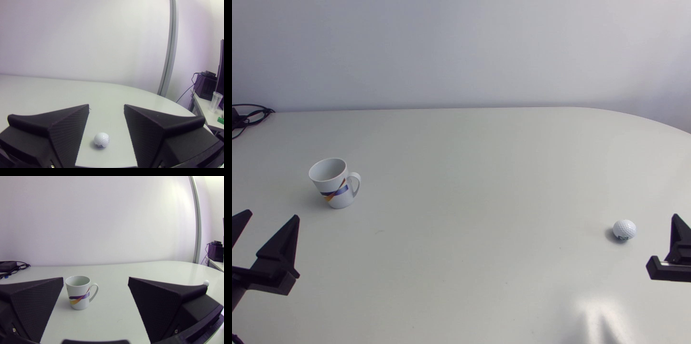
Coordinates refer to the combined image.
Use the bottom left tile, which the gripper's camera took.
[request] depth check: the point at [153, 255] beyond the point at [79, 318]?
[reply] yep
[request] depth check: the point at [120, 186] beyond the point at [72, 318]?
[reply] yep
[request] depth check: the point at [157, 227] beyond the cup at [79, 292]?
[reply] yep
[request] depth check: the point at [39, 303] beyond the point at [59, 225]?
[reply] nope
[request] What's the spatial distance between the point at [153, 255] and the cup at [79, 292]? Don't use digits.
[reply] eighty-three centimetres
[request] Distance from the point at [120, 186] to the point at [157, 227]? Don't use digits.
[reply] forty-nine centimetres
